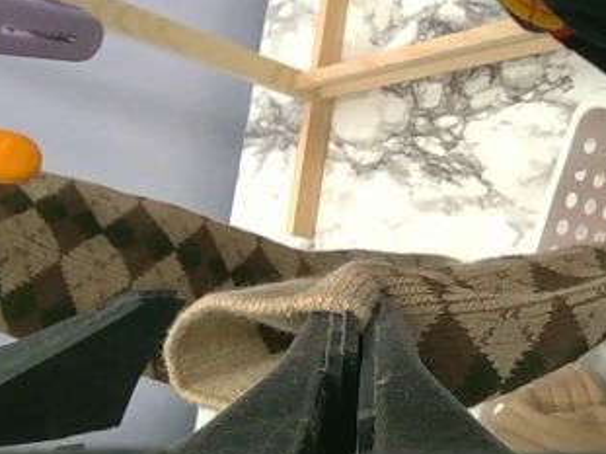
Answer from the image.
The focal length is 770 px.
Query: What's the z-distance of pixel column 355, row 20 from the camera?
Result: 70.6cm
Query: distance camera pixel column 228, row 283
Result: 33.2cm
Query: Straight-line distance, pixel column 228, row 283 to pixel column 123, row 310?
Result: 14.0cm
